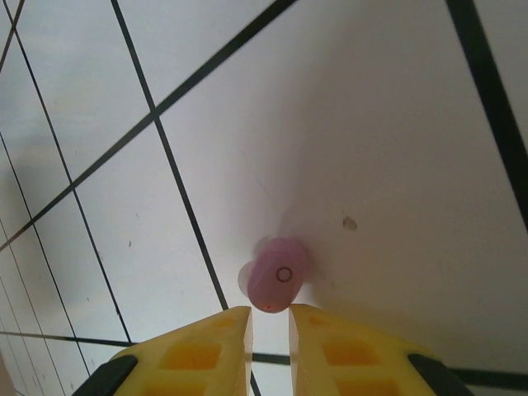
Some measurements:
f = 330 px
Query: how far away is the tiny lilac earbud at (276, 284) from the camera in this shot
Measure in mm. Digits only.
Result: 91
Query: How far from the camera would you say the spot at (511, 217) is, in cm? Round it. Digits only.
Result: 6
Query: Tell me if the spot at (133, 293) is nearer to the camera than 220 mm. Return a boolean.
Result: True
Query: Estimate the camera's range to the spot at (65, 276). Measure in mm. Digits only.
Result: 236
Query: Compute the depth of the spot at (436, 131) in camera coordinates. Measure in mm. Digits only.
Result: 67
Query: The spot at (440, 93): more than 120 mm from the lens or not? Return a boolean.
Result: False
